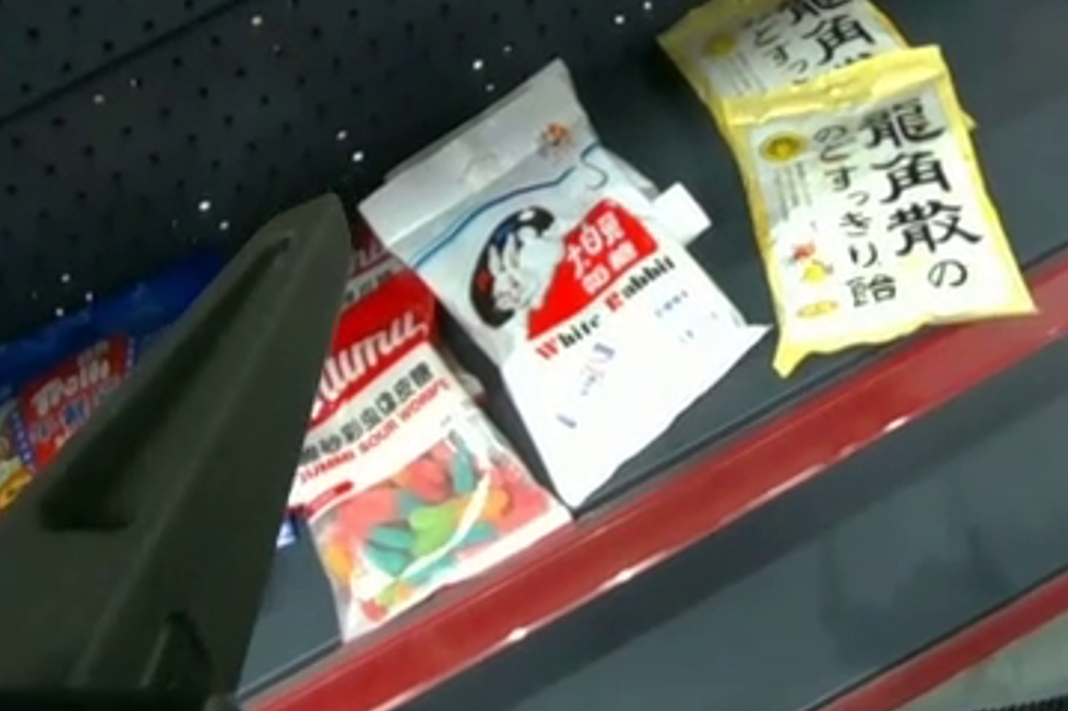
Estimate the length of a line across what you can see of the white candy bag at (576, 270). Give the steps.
Real size ≈ 11.9 cm
Opposite edges: (479, 344), (655, 212)
Size in pixels = √((655 - 479)² + (344 - 212)²) = 220 px
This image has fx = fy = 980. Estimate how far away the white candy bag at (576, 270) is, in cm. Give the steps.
Distance = focal length × real size / size in pixels = 980 × 11.9 / 220 = 53.0 cm
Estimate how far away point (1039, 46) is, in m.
0.60
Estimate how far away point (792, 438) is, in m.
0.51
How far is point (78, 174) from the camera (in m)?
0.57
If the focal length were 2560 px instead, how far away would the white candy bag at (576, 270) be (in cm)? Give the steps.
Distance = focal length × real size / size in pixels = 2560 × 11.9 / 220 = 138.5 cm
